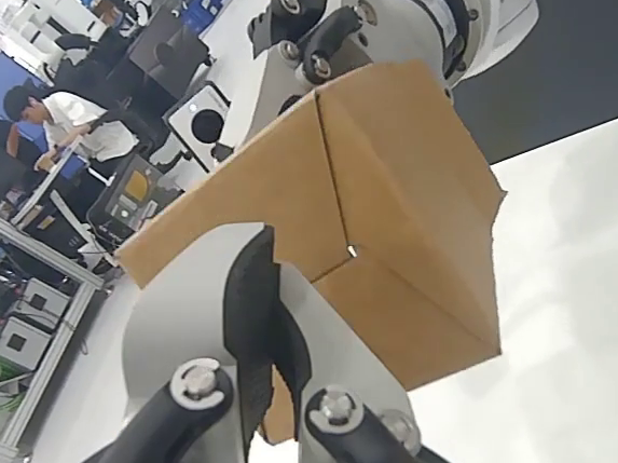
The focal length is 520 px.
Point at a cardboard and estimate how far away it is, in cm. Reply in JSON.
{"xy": [373, 185], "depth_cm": 12.3}
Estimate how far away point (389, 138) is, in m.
0.131
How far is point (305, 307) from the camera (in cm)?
11.6
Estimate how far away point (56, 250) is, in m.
3.171
